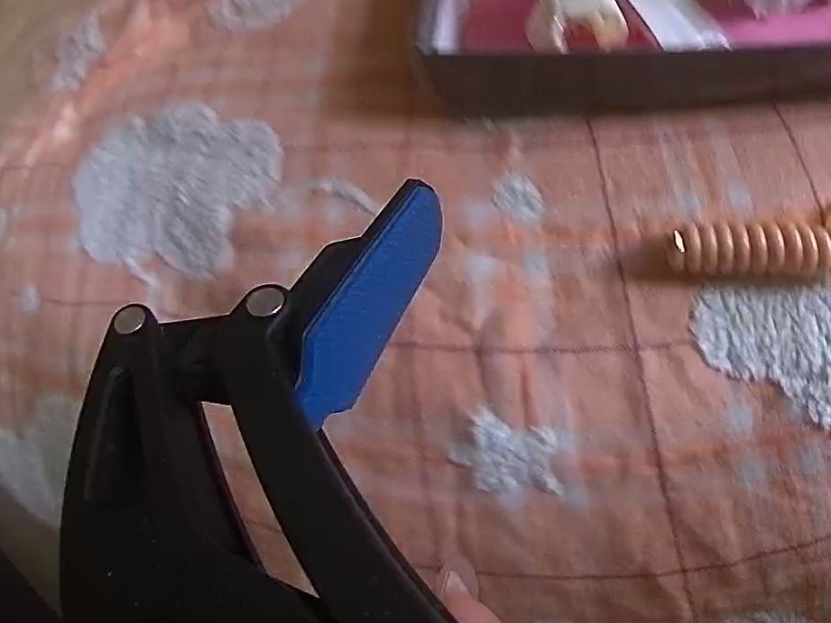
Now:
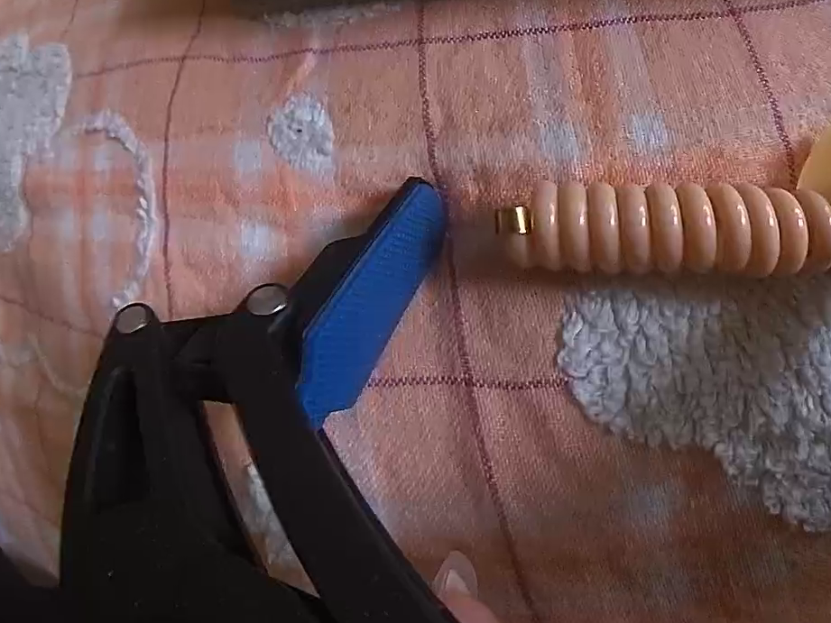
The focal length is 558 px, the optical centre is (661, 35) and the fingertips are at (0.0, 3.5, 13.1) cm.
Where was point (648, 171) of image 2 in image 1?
[741, 218]
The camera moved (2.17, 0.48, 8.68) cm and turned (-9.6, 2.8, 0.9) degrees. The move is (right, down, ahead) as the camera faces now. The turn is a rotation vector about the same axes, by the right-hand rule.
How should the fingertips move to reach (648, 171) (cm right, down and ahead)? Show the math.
Same point in image 1: (741, 218)
Lens distortion: too large to triangulate
Estimated depth ≈ 11.3 cm
Right of the camera = (x - centre x) × depth / focal length = (648 - 661) × 11.3 / 558 = -0.3 cm
Down from the camera = (y - centre y) × depth / focal length = (171 - 35) × 11.3 / 558 = 2.8 cm
From the fingertips = (right, down, depth) - fingertips = (-0.3, 2.8, 11.3) - (0.0, 3.5, 13.1) = (-0.3, -0.7, -1.8) cm
Between the fingers? maybe
